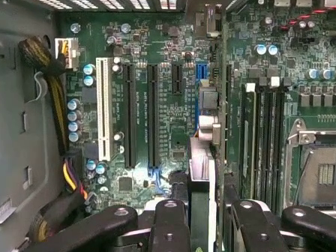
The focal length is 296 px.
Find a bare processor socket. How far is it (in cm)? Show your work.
Pixel: (329, 170)
Edges: (328, 205), (331, 146)
Size in the image = sqrt((331 - 328)^2 + (205 - 146)^2) = 59 px
Real size: about 5.6 cm
Distance from the camera = focal length * real size / size in the image = 296 * 5.6 / 59 = 28.1 cm
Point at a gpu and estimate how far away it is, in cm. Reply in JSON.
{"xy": [203, 159], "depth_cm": 13.8}
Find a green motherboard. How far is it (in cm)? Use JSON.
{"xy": [172, 55], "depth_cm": 25.2}
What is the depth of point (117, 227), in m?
0.093
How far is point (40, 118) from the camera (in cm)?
22.1
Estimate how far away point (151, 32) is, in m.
0.249
